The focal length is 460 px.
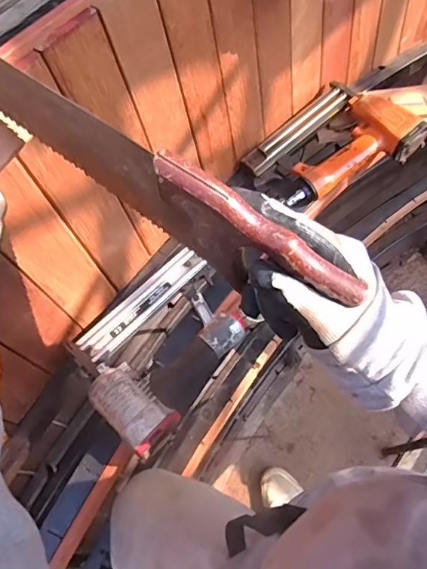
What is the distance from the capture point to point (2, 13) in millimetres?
399

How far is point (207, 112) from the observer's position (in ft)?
1.928

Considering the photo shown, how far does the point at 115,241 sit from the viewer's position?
599 millimetres

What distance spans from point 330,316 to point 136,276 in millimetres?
406

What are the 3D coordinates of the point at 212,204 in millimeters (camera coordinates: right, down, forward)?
(0, -50, 285)

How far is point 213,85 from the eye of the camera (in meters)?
0.569

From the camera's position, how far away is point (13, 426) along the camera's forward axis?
1.917ft

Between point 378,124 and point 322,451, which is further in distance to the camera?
point 322,451

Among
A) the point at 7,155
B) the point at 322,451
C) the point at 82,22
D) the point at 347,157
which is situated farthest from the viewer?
the point at 322,451

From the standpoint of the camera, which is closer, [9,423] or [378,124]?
[9,423]

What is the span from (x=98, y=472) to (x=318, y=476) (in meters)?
0.902

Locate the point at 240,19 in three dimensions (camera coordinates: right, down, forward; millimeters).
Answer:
(33, -324, 540)

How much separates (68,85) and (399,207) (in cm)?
81.4

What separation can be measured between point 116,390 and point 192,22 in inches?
16.55

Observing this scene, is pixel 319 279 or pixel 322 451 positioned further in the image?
pixel 322 451

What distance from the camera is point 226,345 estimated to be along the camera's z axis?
22.87 inches

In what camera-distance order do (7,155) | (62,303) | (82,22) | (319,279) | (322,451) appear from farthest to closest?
(322,451) → (62,303) → (82,22) → (7,155) → (319,279)

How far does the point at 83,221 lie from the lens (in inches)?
20.56

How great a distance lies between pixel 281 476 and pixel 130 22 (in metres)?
1.147

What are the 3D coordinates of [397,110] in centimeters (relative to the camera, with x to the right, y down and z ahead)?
(27.6, -26.1, 65.6)

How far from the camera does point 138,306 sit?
618 mm

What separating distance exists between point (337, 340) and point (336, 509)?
15.1 cm

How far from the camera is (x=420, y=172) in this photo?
114.3 cm
